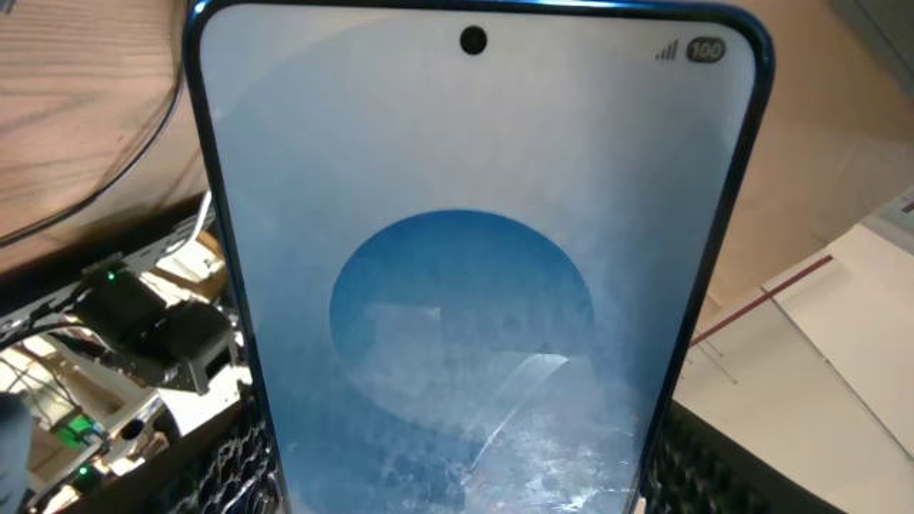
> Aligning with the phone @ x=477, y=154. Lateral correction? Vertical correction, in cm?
0.4 centimetres to the right / 5.6 centimetres up
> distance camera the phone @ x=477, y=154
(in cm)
~6.8 centimetres
